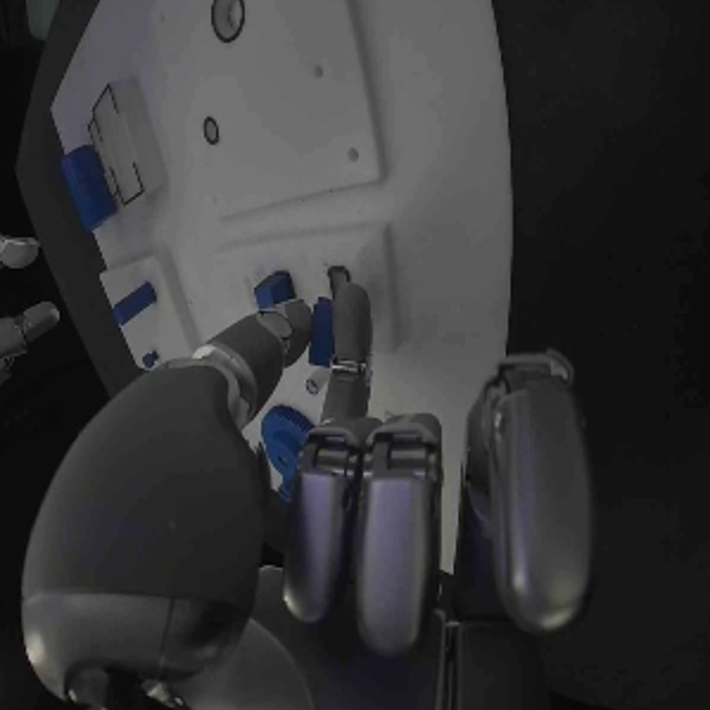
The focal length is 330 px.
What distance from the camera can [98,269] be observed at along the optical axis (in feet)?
1.04

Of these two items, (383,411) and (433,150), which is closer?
(433,150)

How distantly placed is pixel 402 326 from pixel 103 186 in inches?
10.58

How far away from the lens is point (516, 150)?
110mm

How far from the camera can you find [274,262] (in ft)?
0.56

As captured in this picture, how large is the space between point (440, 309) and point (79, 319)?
62.9cm

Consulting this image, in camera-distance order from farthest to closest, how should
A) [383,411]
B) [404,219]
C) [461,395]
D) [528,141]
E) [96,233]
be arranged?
[96,233] > [383,411] > [461,395] > [404,219] > [528,141]

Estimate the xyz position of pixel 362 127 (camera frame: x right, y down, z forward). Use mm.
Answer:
(6, -73, 120)

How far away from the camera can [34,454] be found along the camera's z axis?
0.76 meters

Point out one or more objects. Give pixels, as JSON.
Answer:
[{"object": "small blue peg", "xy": [319, 331]}]

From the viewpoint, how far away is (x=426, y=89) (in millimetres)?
110

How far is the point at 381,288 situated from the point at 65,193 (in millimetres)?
419

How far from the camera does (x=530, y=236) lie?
123 millimetres

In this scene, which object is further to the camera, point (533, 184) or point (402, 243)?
point (402, 243)

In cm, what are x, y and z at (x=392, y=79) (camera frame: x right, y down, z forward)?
(1.9, -8.7, 11.3)

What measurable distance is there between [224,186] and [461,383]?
153 millimetres

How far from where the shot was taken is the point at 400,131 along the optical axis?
122 mm

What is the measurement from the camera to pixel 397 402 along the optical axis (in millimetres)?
187
